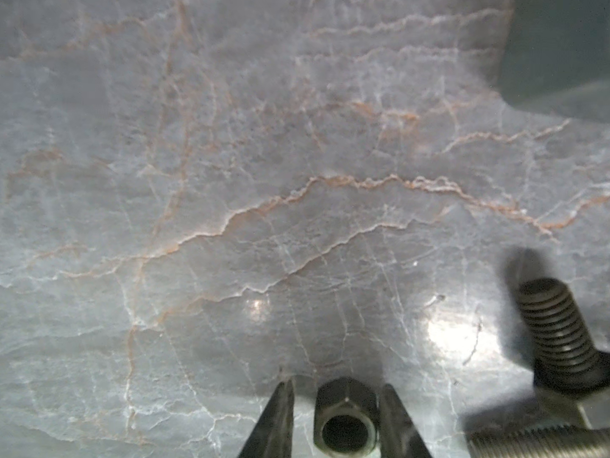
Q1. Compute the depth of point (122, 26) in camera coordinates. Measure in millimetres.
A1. The distance from the camera to point (122, 26) is 79mm.

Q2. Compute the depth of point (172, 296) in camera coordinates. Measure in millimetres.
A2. The distance from the camera to point (172, 296) is 96mm.

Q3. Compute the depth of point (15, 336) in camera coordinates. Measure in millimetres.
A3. The distance from the camera to point (15, 336) is 109mm.

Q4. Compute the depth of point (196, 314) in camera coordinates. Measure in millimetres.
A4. The distance from the camera to point (196, 314) is 96mm.

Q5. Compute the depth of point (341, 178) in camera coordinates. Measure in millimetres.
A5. The distance from the camera to point (341, 178) is 79mm.

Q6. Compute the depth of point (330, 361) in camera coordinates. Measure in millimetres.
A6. The distance from the camera to point (330, 361) is 93mm.

